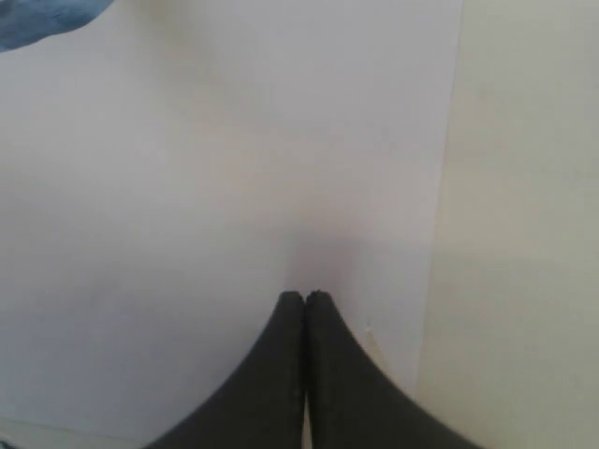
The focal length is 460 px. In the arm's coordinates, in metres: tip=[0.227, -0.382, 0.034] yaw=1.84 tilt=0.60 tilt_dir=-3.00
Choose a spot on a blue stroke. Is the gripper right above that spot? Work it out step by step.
Blue stroke: at (42, 21)
Going straight down, the gripper lands at: (298, 325)
Gap right in the image ≈ -0.086 m
Gap up in the image ≈ 0.098 m
Image right, in the arm's axes = (cos(yaw), sin(yaw)) = (cos(1.84), sin(1.84)) = (-0.266, 0.964)
Image up, in the arm's axes = (-sin(yaw), cos(yaw)) = (-0.964, -0.266)
Move = gap right × image right + gap up × image up = -0.086 × (-0.266, 0.964) + 0.098 × (-0.964, -0.266) = (-0.072, -0.109) m
Goal = tip + move = (0.227, -0.382) + (-0.072, -0.109) = (0.155, -0.491) m
Distance to move = √((-0.072)² + (-0.109)²) = 0.131 m
Lined up (within 0.02 m)? 0.131 ≥ 0.02, so no
